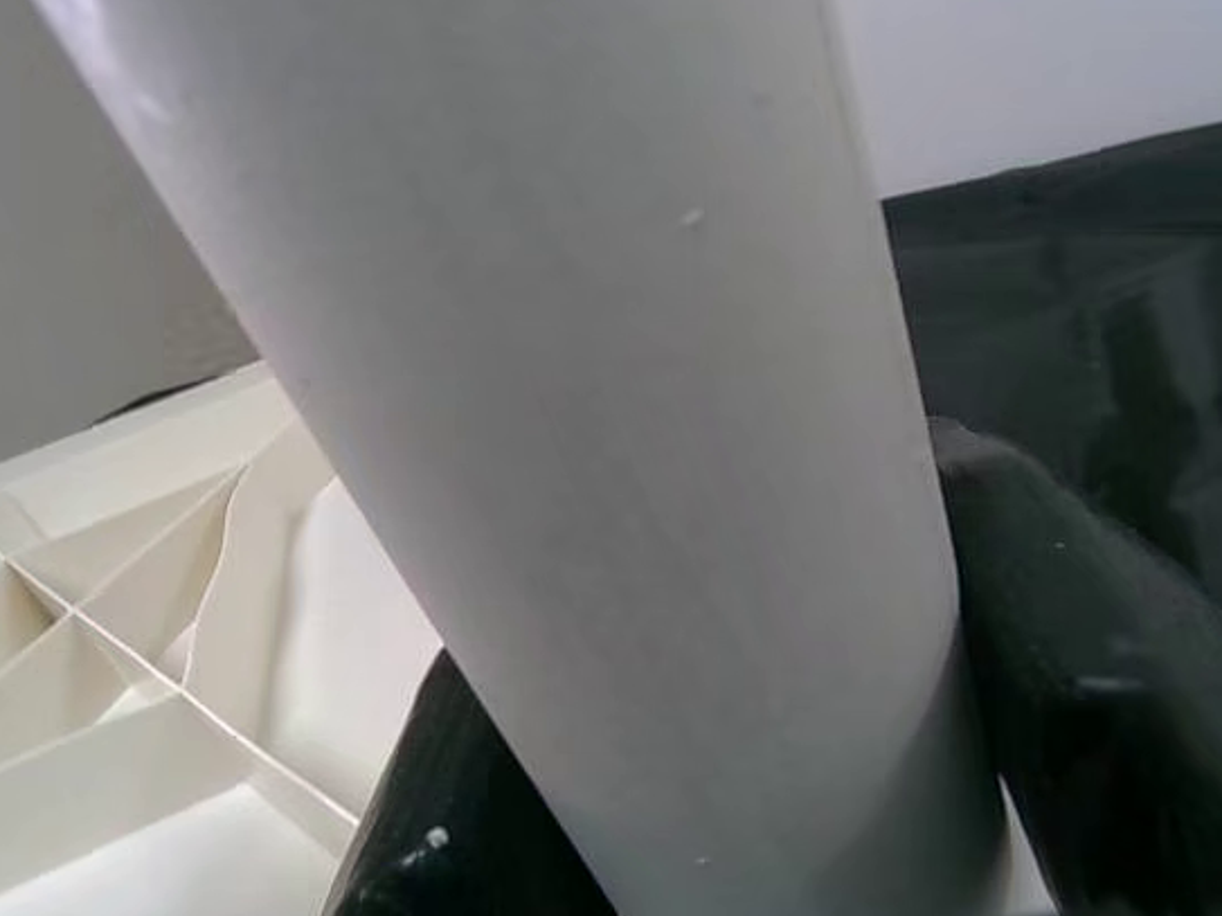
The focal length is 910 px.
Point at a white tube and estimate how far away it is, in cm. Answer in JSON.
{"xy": [529, 208], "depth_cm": 5.4}
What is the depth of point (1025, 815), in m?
0.063
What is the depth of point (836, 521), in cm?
5.5
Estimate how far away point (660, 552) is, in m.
0.053
